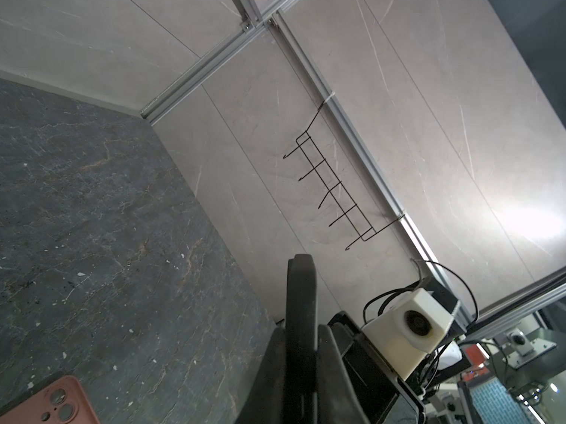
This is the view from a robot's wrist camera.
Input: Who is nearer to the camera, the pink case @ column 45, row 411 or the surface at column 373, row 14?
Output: pink case @ column 45, row 411
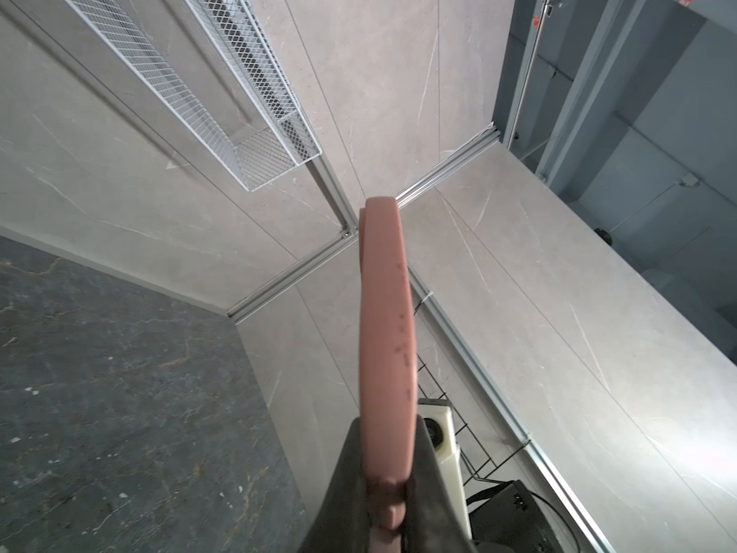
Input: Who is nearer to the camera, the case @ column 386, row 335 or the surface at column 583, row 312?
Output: case @ column 386, row 335
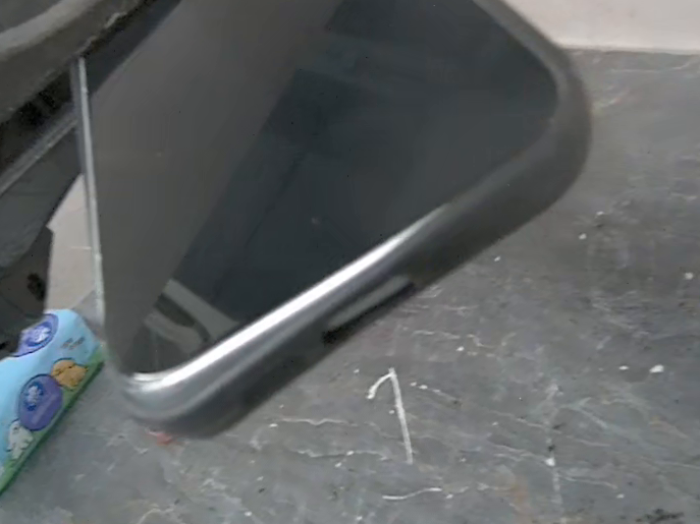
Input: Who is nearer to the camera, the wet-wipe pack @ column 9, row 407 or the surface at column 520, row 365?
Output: surface at column 520, row 365
